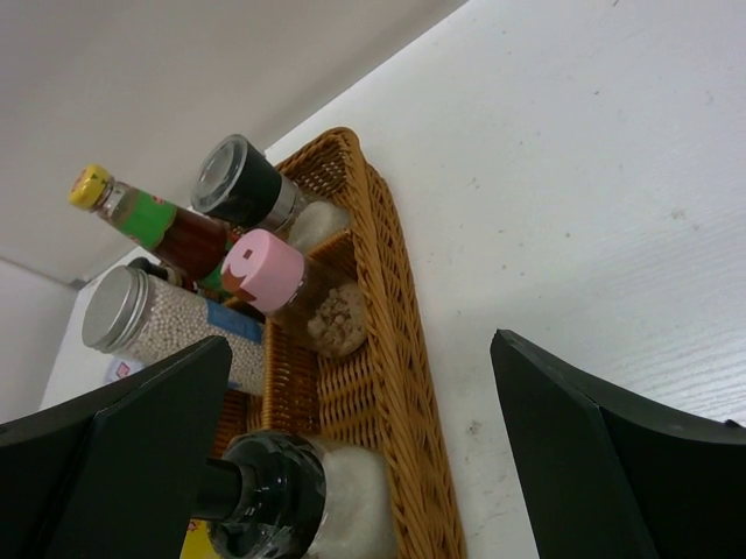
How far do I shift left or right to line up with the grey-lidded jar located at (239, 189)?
left: 85 millimetres
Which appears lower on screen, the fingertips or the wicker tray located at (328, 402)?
the wicker tray located at (328, 402)
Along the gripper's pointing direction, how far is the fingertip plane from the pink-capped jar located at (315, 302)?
113 millimetres
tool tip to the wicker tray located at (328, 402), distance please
213 millimetres
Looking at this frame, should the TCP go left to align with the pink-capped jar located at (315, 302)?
yes
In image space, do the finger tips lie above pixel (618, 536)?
yes
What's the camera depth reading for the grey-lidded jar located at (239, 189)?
307 millimetres
